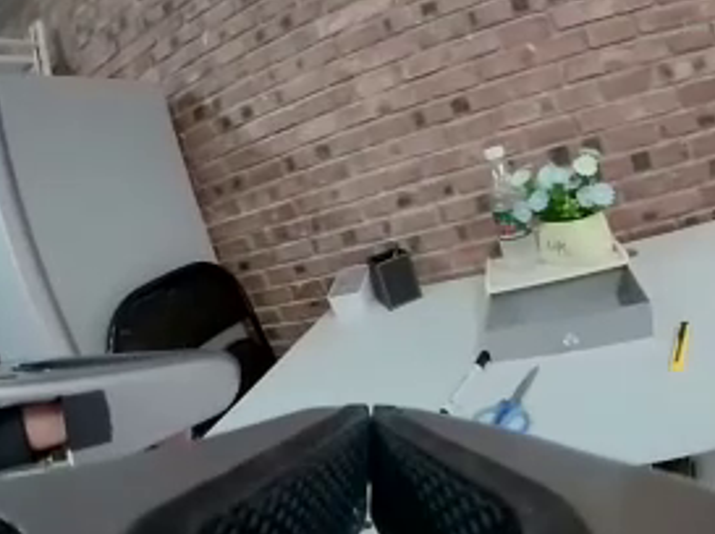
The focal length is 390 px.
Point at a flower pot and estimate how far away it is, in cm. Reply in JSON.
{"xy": [564, 242], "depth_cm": 63.0}
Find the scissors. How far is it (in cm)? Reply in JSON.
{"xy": [512, 414], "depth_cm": 43.2}
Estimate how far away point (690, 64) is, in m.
0.71
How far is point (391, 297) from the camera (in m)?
0.90
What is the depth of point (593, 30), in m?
0.76
